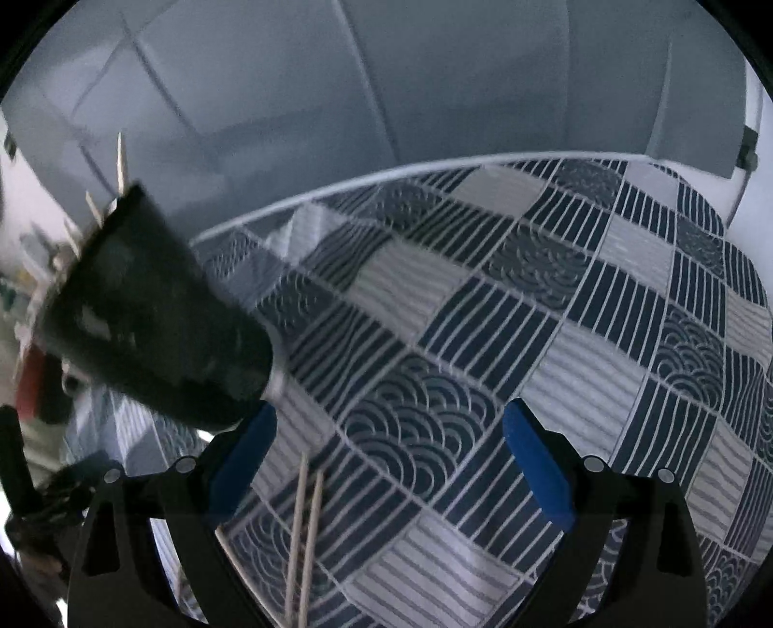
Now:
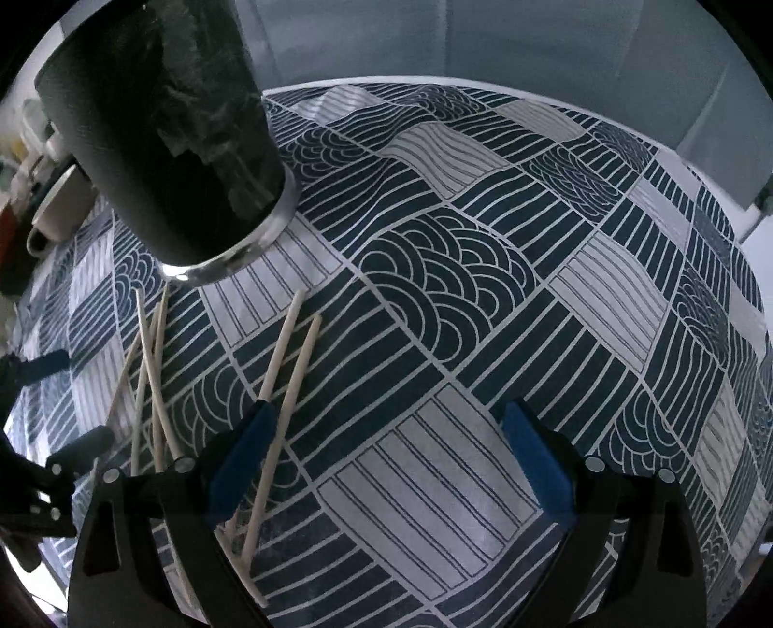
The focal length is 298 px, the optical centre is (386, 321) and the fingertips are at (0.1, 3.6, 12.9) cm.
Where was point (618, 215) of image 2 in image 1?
[586, 290]
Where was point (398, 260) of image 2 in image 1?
[375, 421]
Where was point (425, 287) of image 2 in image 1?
[400, 439]
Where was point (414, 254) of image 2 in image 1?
[388, 413]
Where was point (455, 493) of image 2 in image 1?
[440, 586]
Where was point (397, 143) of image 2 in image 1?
[360, 284]
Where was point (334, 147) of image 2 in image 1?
[308, 294]
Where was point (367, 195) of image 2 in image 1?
[343, 354]
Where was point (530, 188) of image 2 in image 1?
[490, 298]
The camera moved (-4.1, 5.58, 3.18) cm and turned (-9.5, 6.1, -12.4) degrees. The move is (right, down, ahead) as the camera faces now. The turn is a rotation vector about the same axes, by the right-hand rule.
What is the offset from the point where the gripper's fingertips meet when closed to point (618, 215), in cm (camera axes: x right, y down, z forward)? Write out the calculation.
Match in image 1: (586, 290)
Lens distortion: too large to triangulate
Depth by eye ≈ 16.2 cm
Right of the camera ≈ 17.4 cm
Down from the camera ≈ -7.9 cm
Offset = (right, down, depth) - fingertips = (17.4, -7.9, 16.2) - (0.1, 3.6, 12.9) = (17.3, -11.5, 3.3) cm
Between the fingers? no
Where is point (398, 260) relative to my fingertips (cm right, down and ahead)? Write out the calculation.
Match in image 1: (375, 421)
Lens distortion: small
Without the rotation = (375, 421) rotated by (9.5, -6.1, 12.4) degrees = (329, 362)
Parallax in y = 362 - 260 = 102 px
Pixels from centre = 362 - 321 = 41 px
Depth = (focal length × move down - pixels from centre × move ahead) / parallax = (298 × 5.58 - 41 × 3.18) / 102 = (1662.84 - 130.38) / 102 = 1532.46 / 102 = 15.0 cm
Right of the camera = (x - centre x) × depth / focal length = (398 - 386) × 15.0 / 298 = 0.6 cm
Down from the camera = (y - centre y) × depth / focal length = (260 - 321) × 15.0 / 298 = -3.1 cm
Offset = (right, down, depth) - fingertips = (0.6, -3.1, 15.0) - (0.1, 3.6, 12.9) = (0.5, -6.7, 2.1) cm
Between the fingers? no
